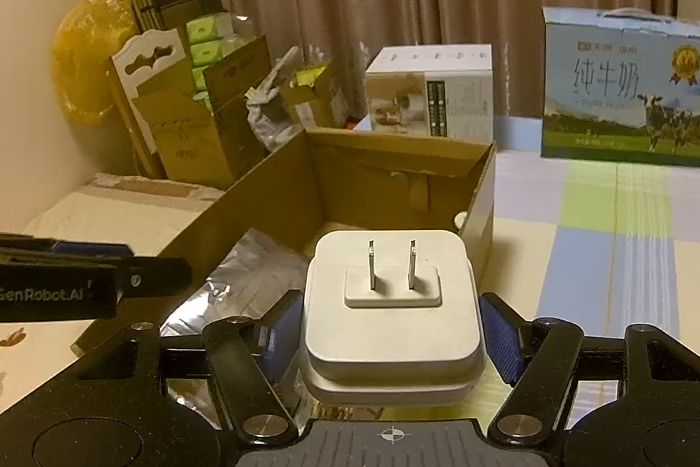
Q1. Distance of the cardboard box near (x=427, y=90) relative to the white plug adapter near (x=391, y=312)? Roughly is fine. Tell me briefly.
A1. Best guess: 512 mm.

Q2. Please work out how wide the white plug adapter is. Roughly is fine. Tell me briefly.
A2. I'd estimate 49 mm.

Q3. Tell me which of the white plug adapter and the cardboard box near (x=427, y=90) is more distant from the lens. Tell me briefly.
A3. It's the cardboard box.

